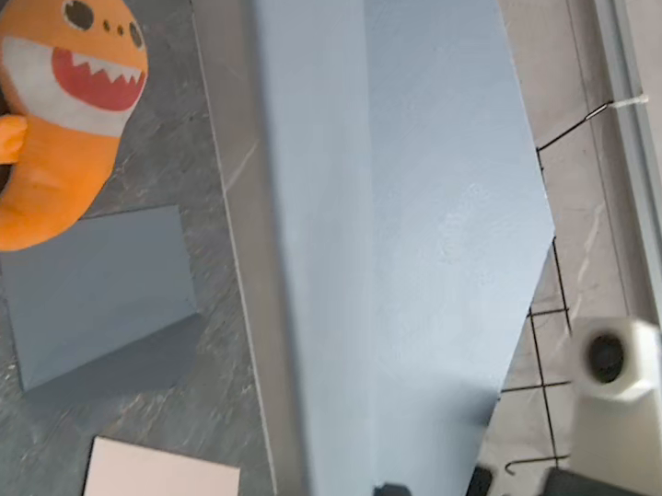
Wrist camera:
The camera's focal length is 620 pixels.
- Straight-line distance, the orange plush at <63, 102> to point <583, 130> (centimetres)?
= 52.0
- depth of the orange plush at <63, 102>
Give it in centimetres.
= 46.2
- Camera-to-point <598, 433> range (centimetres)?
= 25.3
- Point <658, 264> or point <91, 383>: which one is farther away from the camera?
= point <658, 264>
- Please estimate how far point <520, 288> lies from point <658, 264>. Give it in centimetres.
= 51.0
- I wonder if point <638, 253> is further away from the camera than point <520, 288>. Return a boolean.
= True
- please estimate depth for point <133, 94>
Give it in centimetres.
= 50.6
